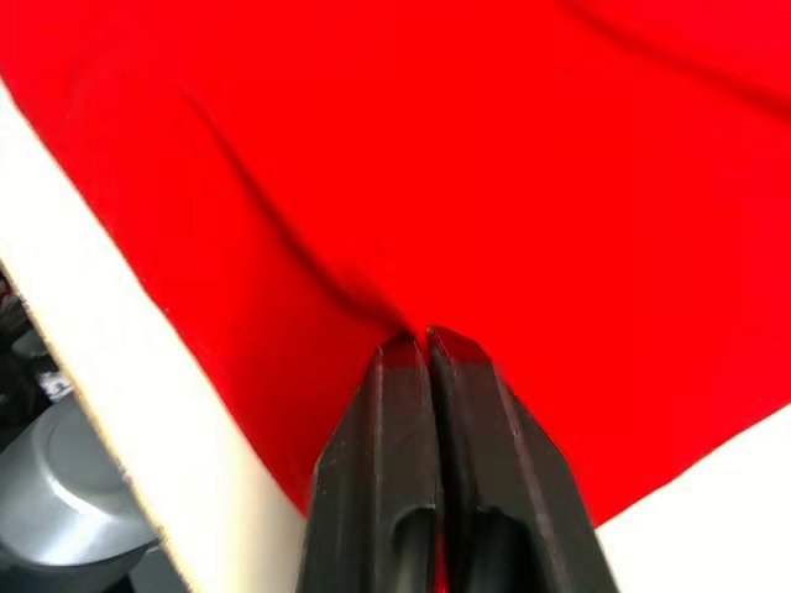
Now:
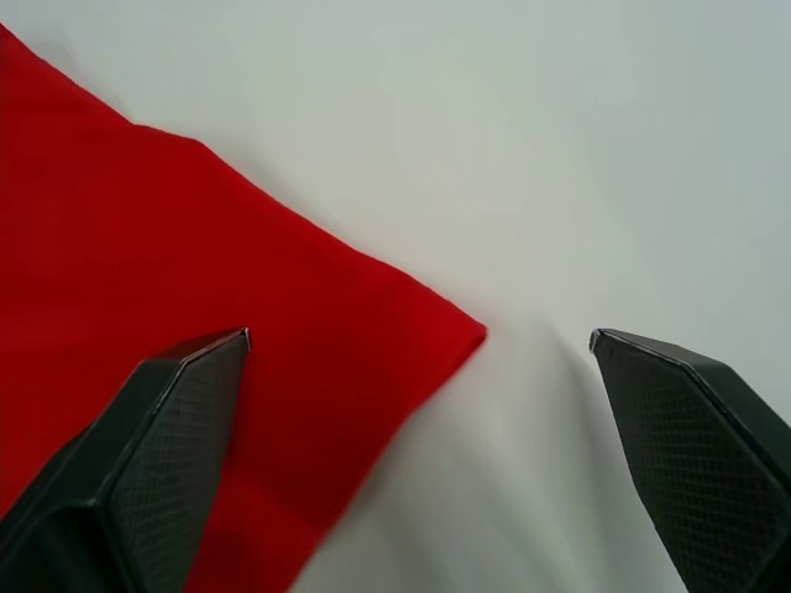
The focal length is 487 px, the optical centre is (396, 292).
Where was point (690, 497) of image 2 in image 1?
on the gripper
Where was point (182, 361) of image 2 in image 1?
on the gripper
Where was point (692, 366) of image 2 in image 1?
on the gripper
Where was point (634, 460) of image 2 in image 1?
on the gripper
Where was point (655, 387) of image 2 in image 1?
on the gripper
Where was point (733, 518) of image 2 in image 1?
on the gripper
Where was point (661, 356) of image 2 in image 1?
on the gripper
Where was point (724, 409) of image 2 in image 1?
on the gripper
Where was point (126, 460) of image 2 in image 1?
on the gripper
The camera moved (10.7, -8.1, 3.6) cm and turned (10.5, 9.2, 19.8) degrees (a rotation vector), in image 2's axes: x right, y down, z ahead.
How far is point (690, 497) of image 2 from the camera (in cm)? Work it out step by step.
Match in image 1: it moves with the camera, so can't triangulate
Estimated depth ≈ 6.8 cm
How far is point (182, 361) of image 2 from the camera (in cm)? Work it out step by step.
Match in image 1: it moves with the camera, so can't triangulate
Estimated depth ≈ 7.2 cm
